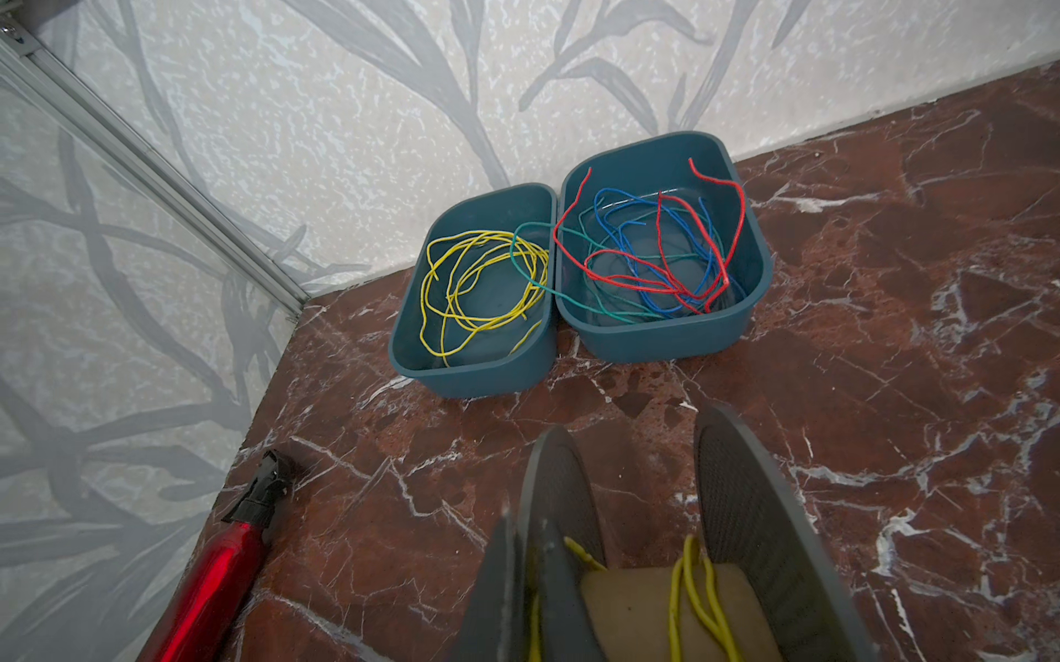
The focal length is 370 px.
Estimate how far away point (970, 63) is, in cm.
41.3
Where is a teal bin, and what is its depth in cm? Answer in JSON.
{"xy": [646, 169], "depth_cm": 42.8}
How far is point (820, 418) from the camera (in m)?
0.263
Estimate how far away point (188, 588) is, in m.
0.306
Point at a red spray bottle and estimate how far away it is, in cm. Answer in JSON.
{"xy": [185, 638], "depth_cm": 28.8}
